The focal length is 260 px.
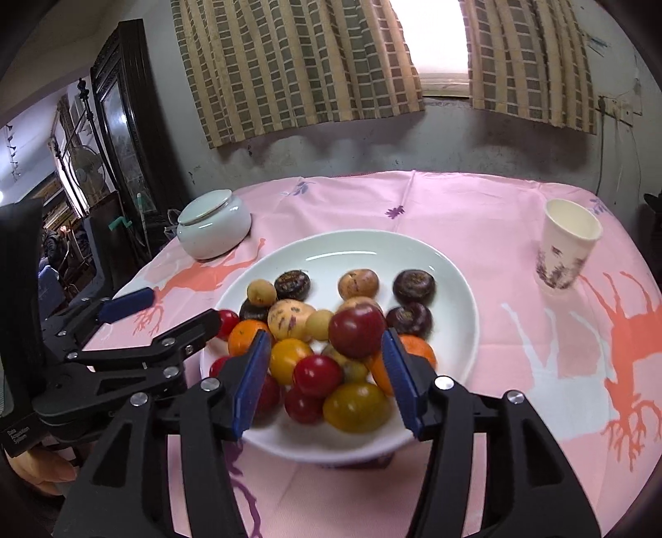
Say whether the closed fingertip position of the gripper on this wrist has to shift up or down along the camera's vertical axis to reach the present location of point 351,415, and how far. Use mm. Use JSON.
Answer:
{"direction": "down", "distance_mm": 54}

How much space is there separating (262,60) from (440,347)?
3.503 ft

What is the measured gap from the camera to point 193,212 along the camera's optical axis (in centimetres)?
37.0

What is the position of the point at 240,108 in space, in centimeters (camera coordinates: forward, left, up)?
(81.5, 34.6, 63.9)

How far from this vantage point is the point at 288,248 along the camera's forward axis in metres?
0.313

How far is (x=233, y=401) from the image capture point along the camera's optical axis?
72 mm

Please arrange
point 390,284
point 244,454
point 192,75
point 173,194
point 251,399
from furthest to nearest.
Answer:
point 173,194 > point 192,75 > point 390,284 > point 244,454 > point 251,399

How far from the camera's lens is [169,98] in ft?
3.057

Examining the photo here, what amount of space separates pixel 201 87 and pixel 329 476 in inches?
50.38

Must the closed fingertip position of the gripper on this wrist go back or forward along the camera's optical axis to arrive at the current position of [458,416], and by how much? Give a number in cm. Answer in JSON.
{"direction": "back", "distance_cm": 7.0}

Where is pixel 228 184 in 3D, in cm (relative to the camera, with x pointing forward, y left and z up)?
(119.7, 51.3, 44.4)

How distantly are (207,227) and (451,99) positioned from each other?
2.673ft

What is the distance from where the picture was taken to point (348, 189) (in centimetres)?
45.7

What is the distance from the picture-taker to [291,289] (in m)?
0.263

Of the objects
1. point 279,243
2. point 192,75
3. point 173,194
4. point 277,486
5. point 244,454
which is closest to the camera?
point 277,486

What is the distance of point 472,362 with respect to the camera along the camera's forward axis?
0.148m

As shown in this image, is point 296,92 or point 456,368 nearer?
point 456,368

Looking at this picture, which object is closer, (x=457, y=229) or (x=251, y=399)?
(x=251, y=399)

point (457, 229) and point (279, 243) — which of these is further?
point (279, 243)

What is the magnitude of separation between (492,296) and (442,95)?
0.752m

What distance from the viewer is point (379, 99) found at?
63.6cm

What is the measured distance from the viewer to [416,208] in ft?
1.159

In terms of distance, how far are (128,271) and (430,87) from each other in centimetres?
205.4

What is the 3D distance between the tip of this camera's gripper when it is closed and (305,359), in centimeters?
3.9

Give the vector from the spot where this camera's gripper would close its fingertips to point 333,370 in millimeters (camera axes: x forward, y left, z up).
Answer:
(26, -3, -28)

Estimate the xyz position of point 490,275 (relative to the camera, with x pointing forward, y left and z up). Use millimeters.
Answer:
(235, -176, -6)

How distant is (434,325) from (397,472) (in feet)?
0.427
